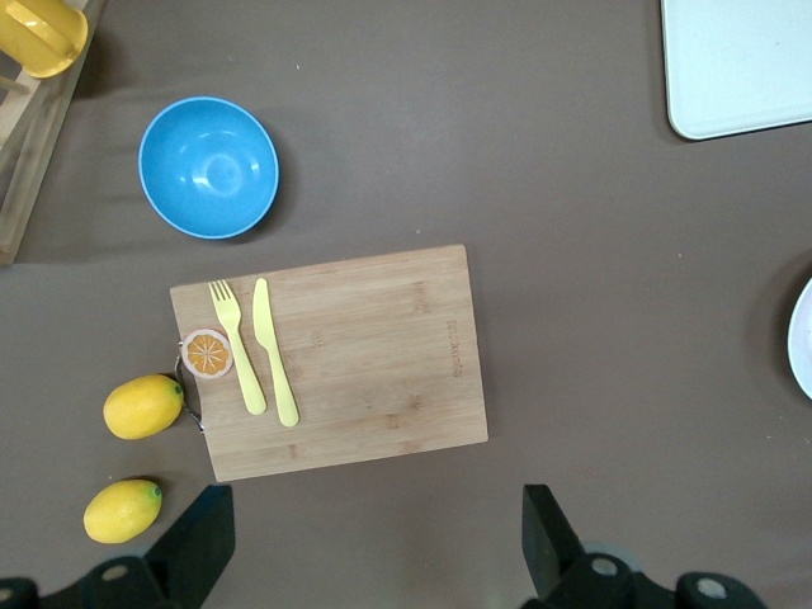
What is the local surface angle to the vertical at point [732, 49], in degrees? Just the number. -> 89
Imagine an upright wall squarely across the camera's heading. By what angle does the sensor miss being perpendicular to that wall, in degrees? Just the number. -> 10
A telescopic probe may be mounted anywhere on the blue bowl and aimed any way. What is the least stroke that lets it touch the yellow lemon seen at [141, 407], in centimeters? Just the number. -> 16.0
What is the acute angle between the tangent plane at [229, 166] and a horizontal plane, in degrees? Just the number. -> 4
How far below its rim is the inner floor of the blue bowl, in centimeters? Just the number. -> 3.9
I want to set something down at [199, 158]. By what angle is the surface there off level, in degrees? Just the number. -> 21
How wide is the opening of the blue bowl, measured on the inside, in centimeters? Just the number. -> 12.6
